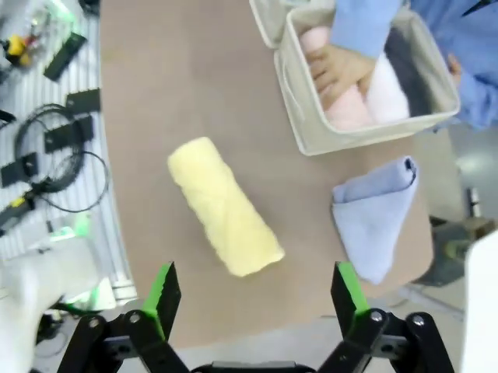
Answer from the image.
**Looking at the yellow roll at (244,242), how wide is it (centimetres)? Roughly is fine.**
8 centimetres.

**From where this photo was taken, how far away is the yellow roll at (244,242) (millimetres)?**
404 millimetres.

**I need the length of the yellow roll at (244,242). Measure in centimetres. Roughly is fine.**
21 centimetres.

